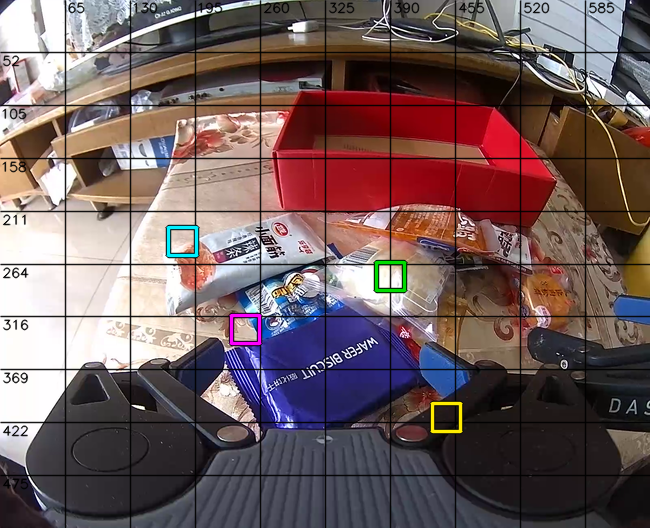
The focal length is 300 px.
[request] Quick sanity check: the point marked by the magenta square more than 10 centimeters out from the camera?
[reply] Yes
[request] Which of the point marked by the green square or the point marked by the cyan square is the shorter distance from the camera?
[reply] The point marked by the green square is closer.
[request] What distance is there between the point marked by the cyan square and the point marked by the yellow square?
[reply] ~28.0 centimeters
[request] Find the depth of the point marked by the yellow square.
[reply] Somewhere near 6.5 centimeters.
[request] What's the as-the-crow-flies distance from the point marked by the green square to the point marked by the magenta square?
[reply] That's roughly 11.4 centimeters.
